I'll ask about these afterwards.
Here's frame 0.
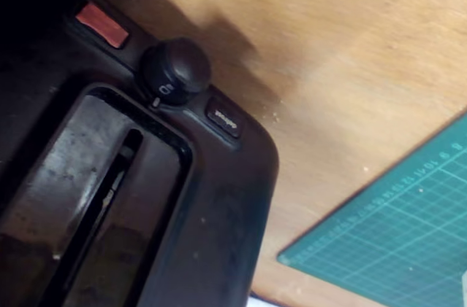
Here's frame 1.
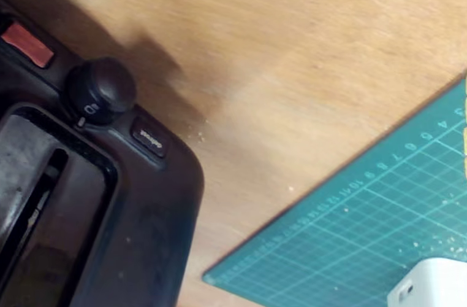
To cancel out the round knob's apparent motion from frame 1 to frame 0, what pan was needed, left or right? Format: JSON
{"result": "right"}

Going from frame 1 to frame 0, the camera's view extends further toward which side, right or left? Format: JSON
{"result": "left"}

